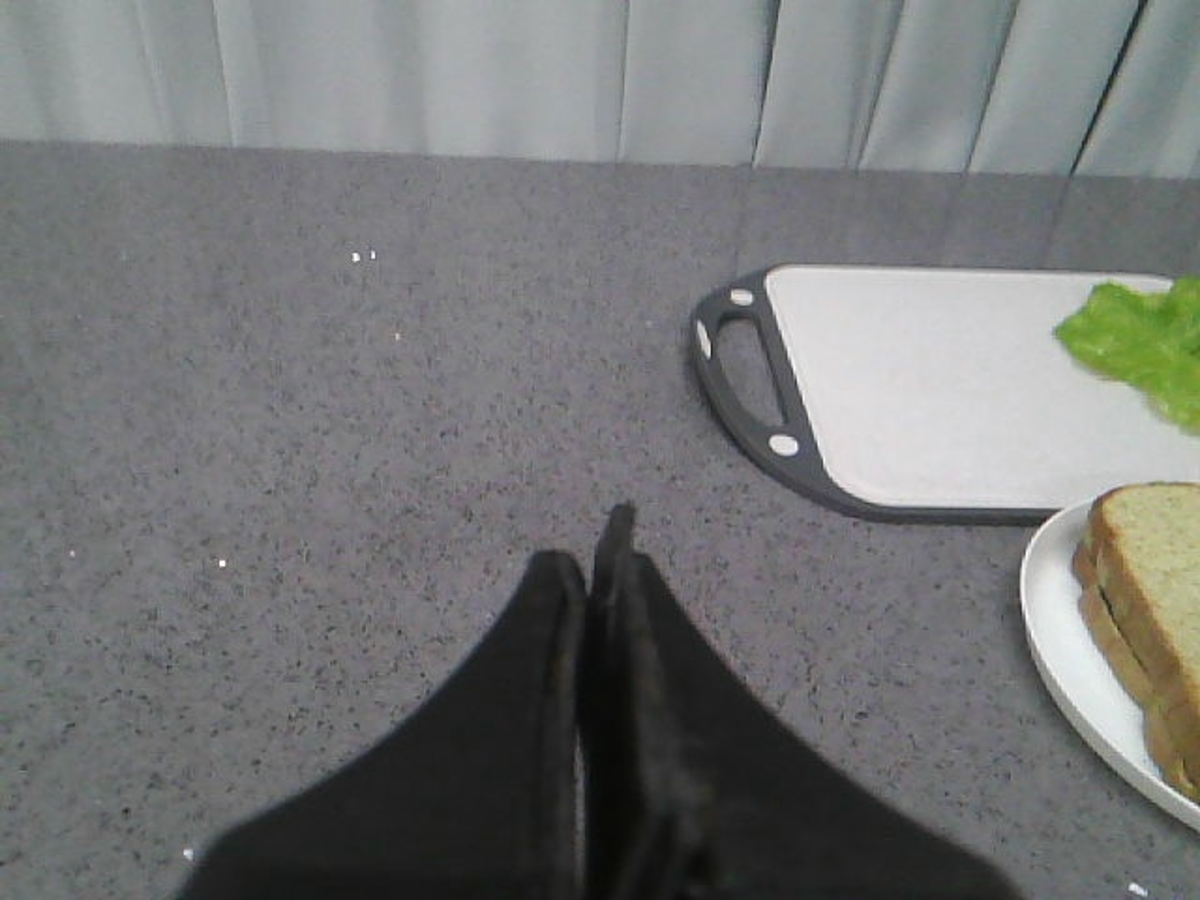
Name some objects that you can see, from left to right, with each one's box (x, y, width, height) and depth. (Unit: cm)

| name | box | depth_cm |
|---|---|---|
| white cutting board | [765, 266, 435, 242] | 52.2 |
| white plate | [1020, 502, 180, 329] | 37.2 |
| green lettuce | [1054, 278, 146, 155] | 54.0 |
| bread slice | [1074, 482, 126, 319] | 37.4 |

